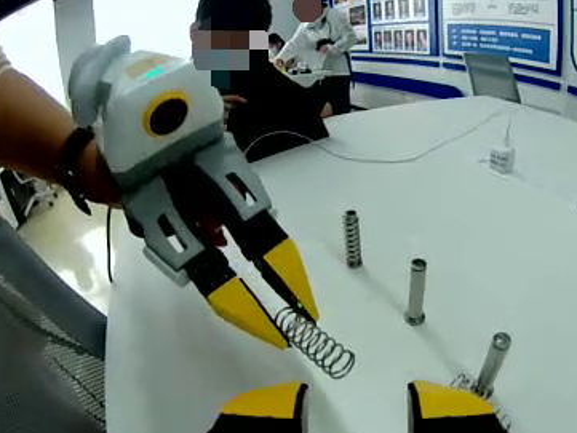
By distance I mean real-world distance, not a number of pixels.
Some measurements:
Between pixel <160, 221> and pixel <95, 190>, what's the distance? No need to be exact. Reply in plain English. Approximately 8 centimeters.
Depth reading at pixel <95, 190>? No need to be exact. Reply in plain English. It's roughly 22 centimeters from the lens.
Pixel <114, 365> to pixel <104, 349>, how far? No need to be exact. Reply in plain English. ~6 centimeters
